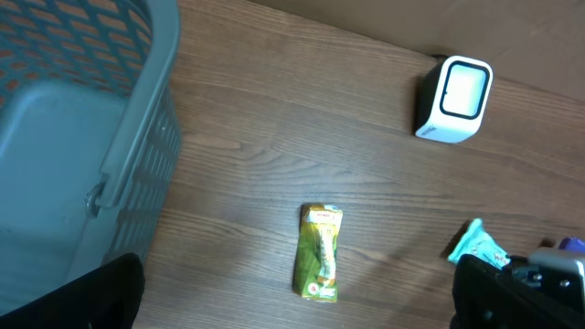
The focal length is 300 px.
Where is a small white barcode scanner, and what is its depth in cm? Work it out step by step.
Position in the image: (453, 91)
Edge pixels: (441, 140), (462, 57)
Span in pixels = √((462 - 441)² + (140 - 57)²) = 86 px
Physical span ≈ 13.5 cm
Distance from the camera = focal length × physical span / span in pixels = 300 × 13.5 / 86 = 47.1 cm
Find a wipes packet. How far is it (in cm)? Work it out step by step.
Position in the image: (315, 269)
Edge pixels: (314, 299), (321, 205)
Span in pixels = √((321 - 314)² + (299 - 205)²) = 94 px
Physical span ≈ 12.9 cm
Distance from the camera = focal length × physical span / span in pixels = 300 × 12.9 / 94 = 41.2 cm
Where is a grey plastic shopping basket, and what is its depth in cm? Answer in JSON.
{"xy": [90, 133], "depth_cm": 42.3}
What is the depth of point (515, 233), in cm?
52.2
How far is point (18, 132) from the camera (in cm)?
40.7
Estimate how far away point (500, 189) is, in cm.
53.2
